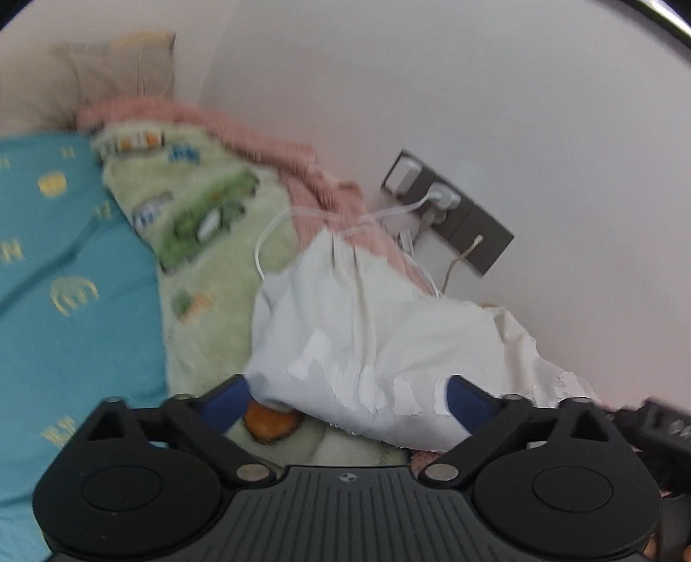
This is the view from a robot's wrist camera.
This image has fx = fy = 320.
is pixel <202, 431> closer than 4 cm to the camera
No
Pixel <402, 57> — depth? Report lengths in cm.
About 48.2 cm
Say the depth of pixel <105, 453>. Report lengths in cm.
About 5.4 cm
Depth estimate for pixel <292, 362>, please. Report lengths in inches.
About 7.0 in
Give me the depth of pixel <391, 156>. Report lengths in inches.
About 21.9 in
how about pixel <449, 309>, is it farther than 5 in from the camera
Yes
